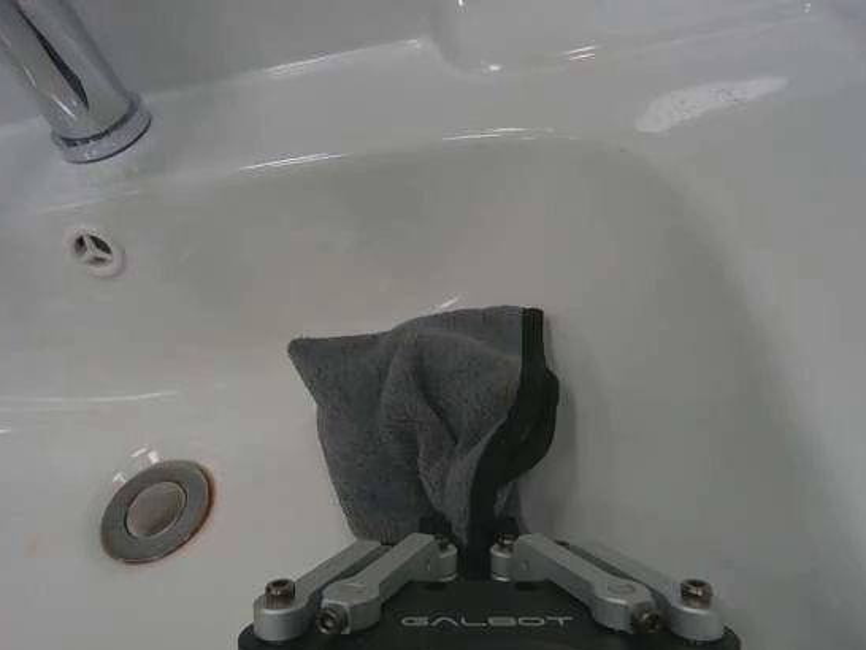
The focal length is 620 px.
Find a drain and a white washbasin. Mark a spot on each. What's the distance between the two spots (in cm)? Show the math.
Drain: at (159, 508), depth ≈ 31.6 cm
White washbasin: at (159, 368), depth ≈ 32.5 cm
Difference across the image ≈ 7.3 cm
Depth difference = 32.5 - 31.6 = 0.9 cm
Total distance = √(difference across the image² + depth difference²) = √(7.3² + 0.9²) = 7.4 cm
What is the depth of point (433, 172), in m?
0.259
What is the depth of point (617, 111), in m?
0.235
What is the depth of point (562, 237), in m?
0.243
